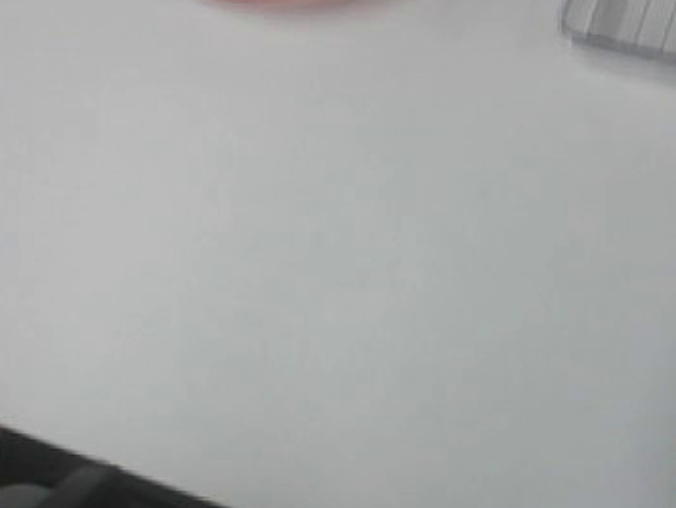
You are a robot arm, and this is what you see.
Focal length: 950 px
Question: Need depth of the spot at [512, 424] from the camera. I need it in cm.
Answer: About 38.0 cm.

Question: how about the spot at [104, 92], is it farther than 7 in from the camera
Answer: Yes

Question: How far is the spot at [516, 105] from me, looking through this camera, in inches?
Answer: Approximately 15.6 in.

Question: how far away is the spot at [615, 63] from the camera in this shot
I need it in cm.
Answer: Somewhere near 38.7 cm.

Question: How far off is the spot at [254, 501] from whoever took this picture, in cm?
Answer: Estimated at 40.6 cm.

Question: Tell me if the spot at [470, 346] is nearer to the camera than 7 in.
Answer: No

